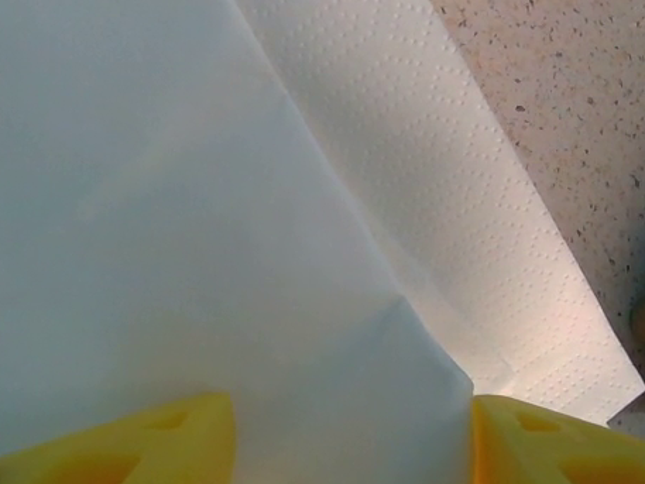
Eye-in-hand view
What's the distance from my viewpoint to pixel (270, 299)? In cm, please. 9.6 centimeters
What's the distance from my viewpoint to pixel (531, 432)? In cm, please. 7.5 centimeters
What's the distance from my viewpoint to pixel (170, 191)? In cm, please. 9.2 centimeters
